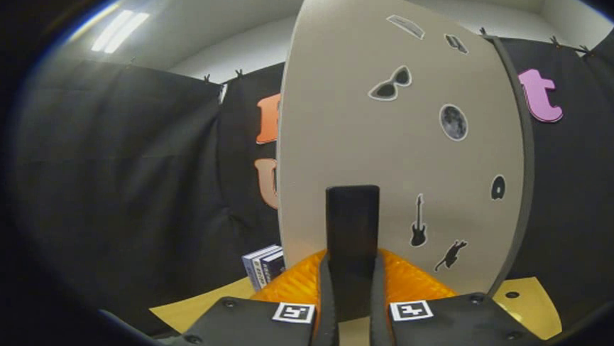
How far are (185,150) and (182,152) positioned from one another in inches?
0.84

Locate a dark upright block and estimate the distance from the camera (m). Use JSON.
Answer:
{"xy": [353, 227], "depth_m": 0.118}

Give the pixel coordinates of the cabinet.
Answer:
(389, 143)

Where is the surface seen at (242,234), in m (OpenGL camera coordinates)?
(-0.389, -0.401, -1.286)

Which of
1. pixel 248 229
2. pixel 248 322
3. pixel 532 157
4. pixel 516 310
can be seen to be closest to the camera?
pixel 248 322

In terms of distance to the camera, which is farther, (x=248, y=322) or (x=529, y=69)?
(x=529, y=69)

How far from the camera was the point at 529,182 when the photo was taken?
0.241 meters

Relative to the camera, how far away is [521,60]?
509mm

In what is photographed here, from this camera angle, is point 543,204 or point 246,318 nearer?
point 246,318

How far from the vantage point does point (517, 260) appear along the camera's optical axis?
562 millimetres

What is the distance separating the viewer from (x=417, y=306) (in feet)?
0.211

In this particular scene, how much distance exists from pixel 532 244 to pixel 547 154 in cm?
40.8

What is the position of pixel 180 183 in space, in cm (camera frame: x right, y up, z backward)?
(-69.7, -6.4, -113.9)

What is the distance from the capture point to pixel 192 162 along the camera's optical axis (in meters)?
1.220

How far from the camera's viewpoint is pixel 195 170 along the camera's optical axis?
1235mm

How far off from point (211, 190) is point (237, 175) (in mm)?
199

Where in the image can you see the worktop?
(534, 307)

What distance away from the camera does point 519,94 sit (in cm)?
24.2

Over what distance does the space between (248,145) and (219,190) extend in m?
0.376

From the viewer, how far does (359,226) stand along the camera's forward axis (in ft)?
0.387
